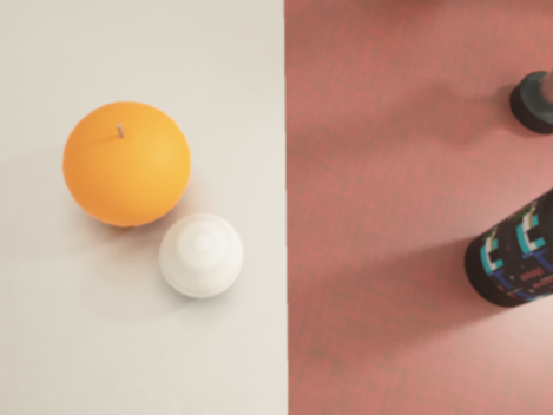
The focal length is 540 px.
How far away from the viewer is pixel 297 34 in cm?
71.8

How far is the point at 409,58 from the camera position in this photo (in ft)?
2.397

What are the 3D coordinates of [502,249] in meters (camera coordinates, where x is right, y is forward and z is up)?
(0.227, 0.553, -0.041)

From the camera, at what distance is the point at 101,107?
0.248 meters

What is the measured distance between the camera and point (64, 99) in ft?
0.985

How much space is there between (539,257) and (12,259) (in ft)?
1.449

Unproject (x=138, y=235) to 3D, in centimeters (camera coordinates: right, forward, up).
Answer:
(-7.1, 27.9, -1.4)

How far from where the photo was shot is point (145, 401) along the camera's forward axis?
253 millimetres

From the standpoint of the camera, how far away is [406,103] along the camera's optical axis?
703mm

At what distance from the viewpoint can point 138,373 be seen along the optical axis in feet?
0.841

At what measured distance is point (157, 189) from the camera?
0.795ft

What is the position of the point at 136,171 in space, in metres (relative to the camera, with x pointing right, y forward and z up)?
(-0.062, 0.235, 0.016)

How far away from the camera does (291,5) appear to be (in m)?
0.735
